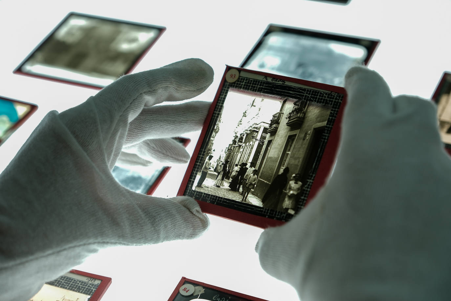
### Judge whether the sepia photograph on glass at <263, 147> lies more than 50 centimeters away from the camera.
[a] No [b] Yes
[a]

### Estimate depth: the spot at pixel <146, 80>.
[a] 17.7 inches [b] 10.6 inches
[b]

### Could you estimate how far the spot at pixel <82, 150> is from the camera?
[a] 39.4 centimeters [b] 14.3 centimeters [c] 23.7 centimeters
[c]

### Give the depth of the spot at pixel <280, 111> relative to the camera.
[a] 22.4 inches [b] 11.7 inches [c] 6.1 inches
[b]

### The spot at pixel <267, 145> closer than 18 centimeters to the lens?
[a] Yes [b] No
[b]

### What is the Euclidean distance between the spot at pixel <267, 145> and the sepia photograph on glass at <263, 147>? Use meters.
0.003 meters

